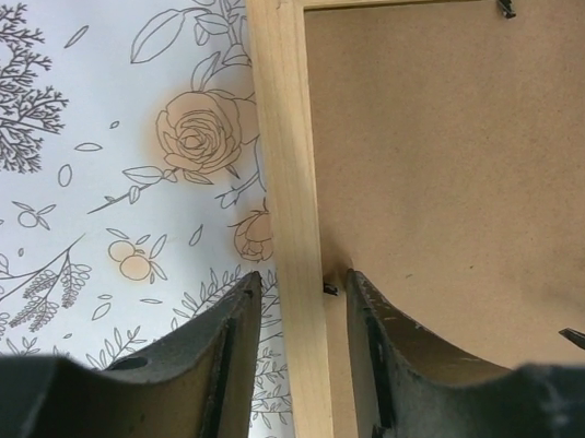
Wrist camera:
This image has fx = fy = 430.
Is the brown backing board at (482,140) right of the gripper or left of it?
right
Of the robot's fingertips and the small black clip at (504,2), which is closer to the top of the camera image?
the small black clip at (504,2)
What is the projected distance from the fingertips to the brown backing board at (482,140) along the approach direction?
~3.5 cm
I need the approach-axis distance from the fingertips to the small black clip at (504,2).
~5.4 cm
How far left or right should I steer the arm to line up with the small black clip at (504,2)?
right 6.2 cm
